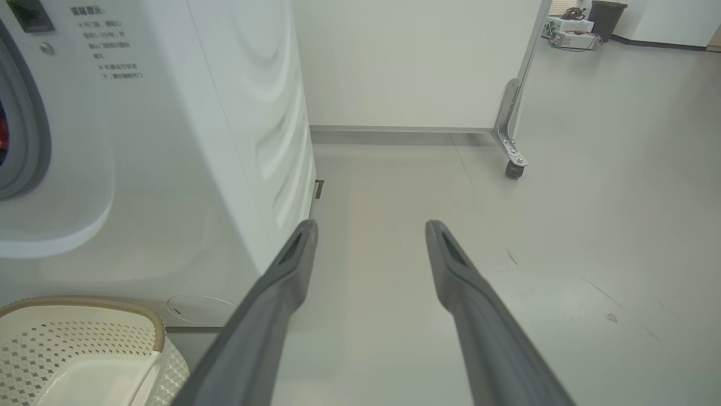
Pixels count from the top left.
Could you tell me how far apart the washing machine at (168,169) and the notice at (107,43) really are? Looks like 3.8 inches.
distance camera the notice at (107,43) Its depth is about 6.5 inches.
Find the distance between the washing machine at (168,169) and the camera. 9.1 inches.
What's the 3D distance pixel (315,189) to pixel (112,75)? They're about 22.4 inches apart.
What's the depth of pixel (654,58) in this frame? 68.0 inches, roughly.
